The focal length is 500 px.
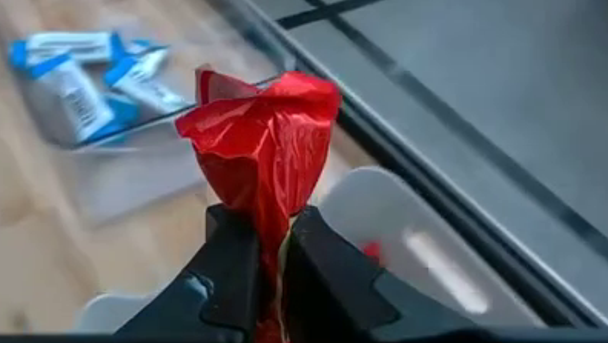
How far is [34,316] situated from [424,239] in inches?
9.04

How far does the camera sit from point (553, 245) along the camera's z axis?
159.4 centimetres

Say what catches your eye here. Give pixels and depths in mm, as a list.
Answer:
- red candy (263, 139): 93 mm
- wrapper (264, 216): 96 mm

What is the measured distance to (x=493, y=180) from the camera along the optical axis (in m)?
1.708

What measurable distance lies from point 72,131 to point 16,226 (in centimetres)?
8.4

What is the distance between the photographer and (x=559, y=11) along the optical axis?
249.7cm

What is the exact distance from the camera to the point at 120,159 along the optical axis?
35.5 centimetres

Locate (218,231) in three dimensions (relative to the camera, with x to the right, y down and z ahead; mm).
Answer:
(-16, 11, 91)

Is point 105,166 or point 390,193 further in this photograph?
point 105,166

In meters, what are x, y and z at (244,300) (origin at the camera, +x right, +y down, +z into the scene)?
(-0.008, 0.017, 0.066)

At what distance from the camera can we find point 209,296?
66mm

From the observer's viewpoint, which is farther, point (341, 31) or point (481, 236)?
point (341, 31)

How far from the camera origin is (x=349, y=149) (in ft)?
1.364

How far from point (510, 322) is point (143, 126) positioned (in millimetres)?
273

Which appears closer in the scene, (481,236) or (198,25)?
(481,236)

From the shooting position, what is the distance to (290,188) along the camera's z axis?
9.8 centimetres

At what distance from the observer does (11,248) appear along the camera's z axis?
0.971 ft

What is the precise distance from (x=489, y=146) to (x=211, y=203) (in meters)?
1.609
